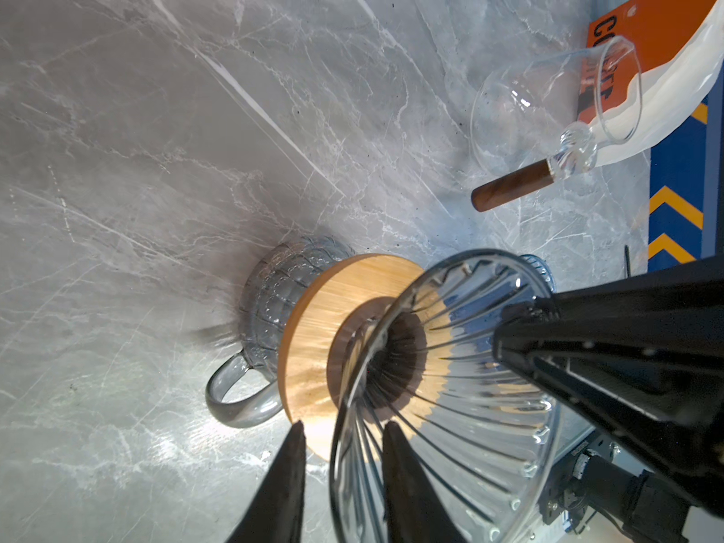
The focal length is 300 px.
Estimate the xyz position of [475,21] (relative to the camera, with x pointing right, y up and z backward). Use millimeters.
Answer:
(115, 239, -313)

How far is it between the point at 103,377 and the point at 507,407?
230mm

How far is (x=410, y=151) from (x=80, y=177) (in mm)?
245

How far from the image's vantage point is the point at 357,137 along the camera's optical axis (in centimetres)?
25.6

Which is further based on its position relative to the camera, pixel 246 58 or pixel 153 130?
pixel 246 58

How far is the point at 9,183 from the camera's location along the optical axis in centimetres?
15.2

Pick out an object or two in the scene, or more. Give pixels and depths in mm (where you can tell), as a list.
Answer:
- wooden ring (322, 328)
- grey glass jug (270, 297)
- desk (110, 188): 175 mm
- wooden-handled glass cup (534, 108)
- clear ribbed dripper (449, 389)

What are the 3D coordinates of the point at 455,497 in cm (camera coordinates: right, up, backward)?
(4.0, -9.2, -13.7)

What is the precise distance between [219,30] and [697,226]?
0.790 metres

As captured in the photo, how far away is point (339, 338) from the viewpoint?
0.142m

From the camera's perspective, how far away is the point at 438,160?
0.304m

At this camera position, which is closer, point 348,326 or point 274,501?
point 274,501

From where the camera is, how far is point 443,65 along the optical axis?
0.297 meters

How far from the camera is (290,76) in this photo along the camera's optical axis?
223 millimetres

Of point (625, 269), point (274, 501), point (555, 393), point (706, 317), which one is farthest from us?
point (625, 269)

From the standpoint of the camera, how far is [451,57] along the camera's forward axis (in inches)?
11.86

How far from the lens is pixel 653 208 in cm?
61.7

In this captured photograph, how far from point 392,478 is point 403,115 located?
0.272m
